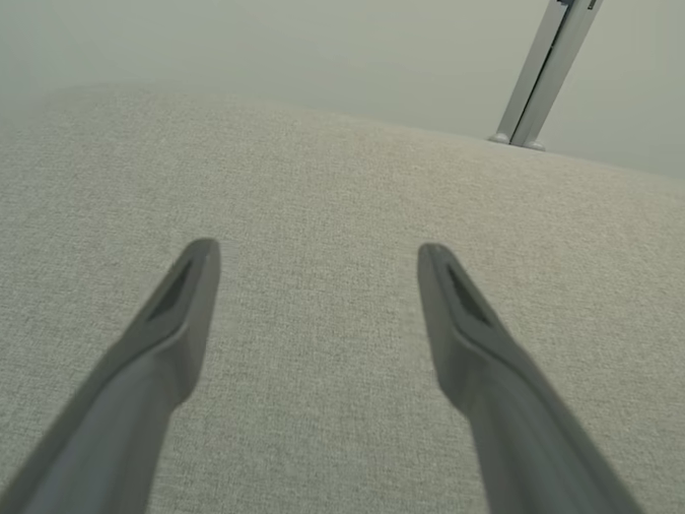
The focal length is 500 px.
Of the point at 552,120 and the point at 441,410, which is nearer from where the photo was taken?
the point at 441,410

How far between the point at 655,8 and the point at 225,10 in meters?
0.667

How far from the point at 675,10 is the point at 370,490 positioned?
2.867 feet

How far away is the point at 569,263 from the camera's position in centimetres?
36.9

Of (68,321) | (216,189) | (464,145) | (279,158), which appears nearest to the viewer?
(68,321)

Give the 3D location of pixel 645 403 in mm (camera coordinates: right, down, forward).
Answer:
(168, 81, 287)

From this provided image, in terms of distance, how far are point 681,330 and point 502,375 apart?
1.081 ft

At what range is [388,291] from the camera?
1.021ft

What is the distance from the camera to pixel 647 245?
1.340 feet

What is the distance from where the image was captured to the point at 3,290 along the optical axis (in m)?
0.260

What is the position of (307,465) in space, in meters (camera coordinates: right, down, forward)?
(-0.016, 0.095, 0.228)

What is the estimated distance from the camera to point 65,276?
0.273 metres

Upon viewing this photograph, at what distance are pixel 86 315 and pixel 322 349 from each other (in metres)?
0.129

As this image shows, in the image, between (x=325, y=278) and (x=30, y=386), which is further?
(x=325, y=278)

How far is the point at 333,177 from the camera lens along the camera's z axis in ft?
1.309

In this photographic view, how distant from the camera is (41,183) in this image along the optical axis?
33.5cm

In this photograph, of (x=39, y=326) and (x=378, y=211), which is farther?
(x=378, y=211)

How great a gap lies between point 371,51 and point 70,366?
2.356 feet

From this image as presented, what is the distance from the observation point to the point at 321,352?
0.881ft

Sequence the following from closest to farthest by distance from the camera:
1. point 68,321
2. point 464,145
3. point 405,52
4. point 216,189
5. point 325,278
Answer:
point 68,321 < point 325,278 < point 216,189 < point 464,145 < point 405,52

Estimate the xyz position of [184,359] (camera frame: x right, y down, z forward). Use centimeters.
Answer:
(-2.6, 1.7, 8.1)

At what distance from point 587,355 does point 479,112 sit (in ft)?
2.149

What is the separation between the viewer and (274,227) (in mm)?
336
